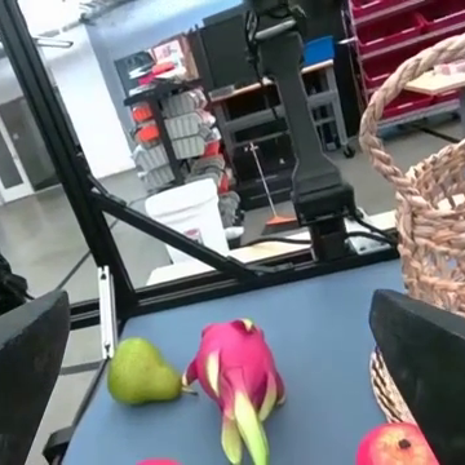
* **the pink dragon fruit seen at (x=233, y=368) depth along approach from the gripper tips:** 24.0 centimetres
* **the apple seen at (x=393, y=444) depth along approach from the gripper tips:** 12.4 centimetres
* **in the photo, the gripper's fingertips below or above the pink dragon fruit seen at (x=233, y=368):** Above
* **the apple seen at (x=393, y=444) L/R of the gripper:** Right
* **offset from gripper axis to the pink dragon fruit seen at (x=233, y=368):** Right 4.2 centimetres and down 21.0 centimetres
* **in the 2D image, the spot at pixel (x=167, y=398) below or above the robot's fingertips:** Below
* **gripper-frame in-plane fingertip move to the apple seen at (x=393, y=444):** Right 13.9 centimetres and down 18.3 centimetres
